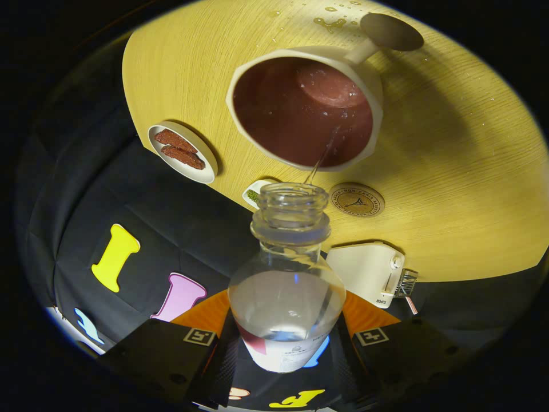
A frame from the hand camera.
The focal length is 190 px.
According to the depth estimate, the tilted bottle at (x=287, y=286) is 3 in from the camera.
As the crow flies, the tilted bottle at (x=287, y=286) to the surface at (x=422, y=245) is 15 in.
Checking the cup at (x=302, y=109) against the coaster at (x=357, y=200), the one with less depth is the cup.
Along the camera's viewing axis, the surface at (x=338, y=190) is 11 in out.
